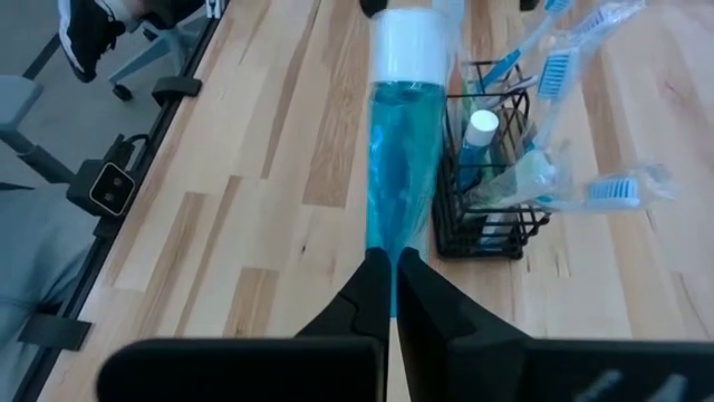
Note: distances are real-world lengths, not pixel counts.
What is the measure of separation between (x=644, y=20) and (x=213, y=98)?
58.6 cm

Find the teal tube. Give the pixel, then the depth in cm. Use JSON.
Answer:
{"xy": [393, 168], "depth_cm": 10.1}

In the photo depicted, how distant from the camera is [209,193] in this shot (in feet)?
1.289

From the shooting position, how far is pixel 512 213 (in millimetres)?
287

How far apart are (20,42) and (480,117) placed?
2430mm

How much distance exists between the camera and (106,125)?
1.495m

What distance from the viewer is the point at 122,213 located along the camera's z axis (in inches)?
14.88

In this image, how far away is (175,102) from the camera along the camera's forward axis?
46.0 centimetres

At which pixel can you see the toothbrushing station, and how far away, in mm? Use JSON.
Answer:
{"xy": [489, 168], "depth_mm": 314}

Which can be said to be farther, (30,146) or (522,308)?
(30,146)

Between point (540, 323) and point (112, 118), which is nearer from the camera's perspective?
point (540, 323)

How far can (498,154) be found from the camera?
0.319 metres

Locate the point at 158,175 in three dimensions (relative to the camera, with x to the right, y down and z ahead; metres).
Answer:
(-0.223, -0.030, 0.407)

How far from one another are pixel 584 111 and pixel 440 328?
0.457 meters

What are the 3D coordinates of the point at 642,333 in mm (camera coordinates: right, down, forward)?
(244, 112, 306)

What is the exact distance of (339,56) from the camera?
0.484 metres

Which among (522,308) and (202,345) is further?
(522,308)

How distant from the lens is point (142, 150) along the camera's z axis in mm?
421

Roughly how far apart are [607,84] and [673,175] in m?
0.135
